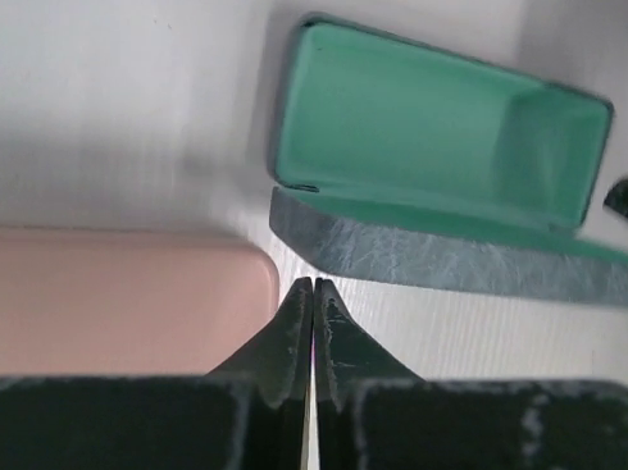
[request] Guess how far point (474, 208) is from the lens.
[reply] about 233 millimetres
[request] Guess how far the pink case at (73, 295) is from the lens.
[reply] about 162 millimetres
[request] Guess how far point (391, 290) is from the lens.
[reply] about 236 millimetres
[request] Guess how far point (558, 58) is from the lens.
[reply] about 242 millimetres
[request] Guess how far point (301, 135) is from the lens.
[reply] about 205 millimetres
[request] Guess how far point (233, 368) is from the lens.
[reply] about 84 millimetres
